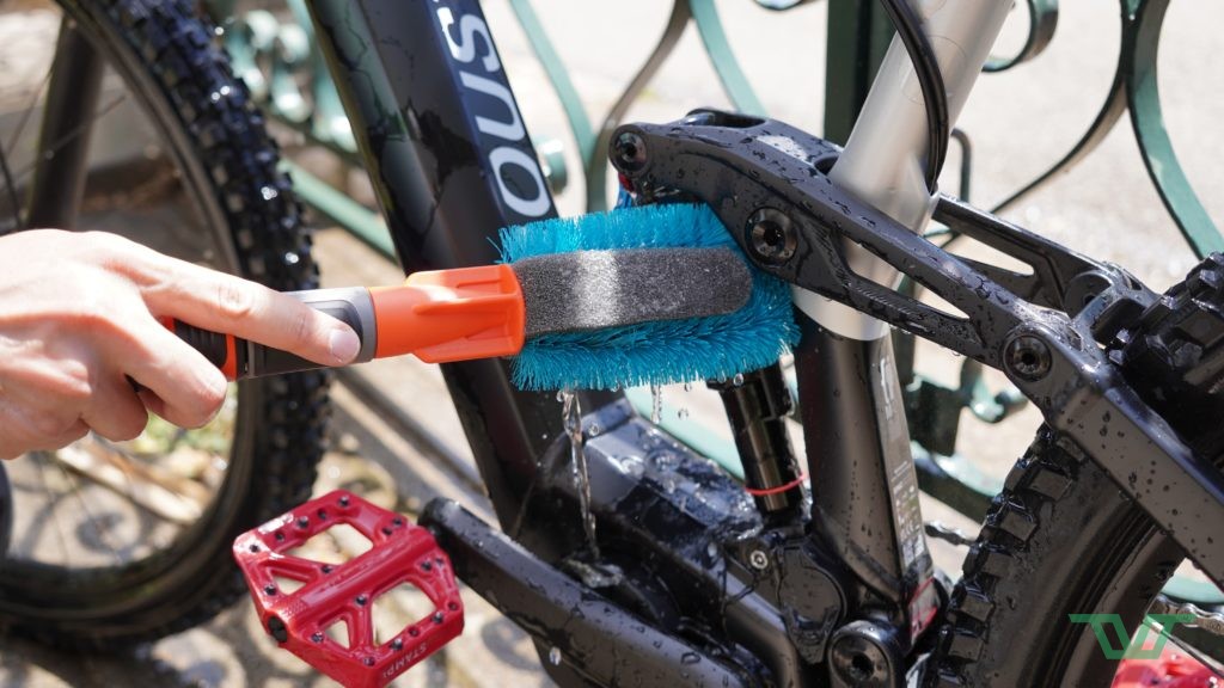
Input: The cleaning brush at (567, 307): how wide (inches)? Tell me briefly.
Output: The width of the cleaning brush at (567, 307) is 2.7 in.
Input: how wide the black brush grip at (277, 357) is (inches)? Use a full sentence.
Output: The width across the black brush grip at (277, 357) works out to 1.2 in.
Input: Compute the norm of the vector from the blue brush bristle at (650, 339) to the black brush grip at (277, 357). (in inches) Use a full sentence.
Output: The distance of the blue brush bristle at (650, 339) from the black brush grip at (277, 357) is about 6.1 in.
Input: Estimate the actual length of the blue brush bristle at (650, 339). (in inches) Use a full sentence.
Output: End to end, the blue brush bristle at (650, 339) spans about 5.0 in.
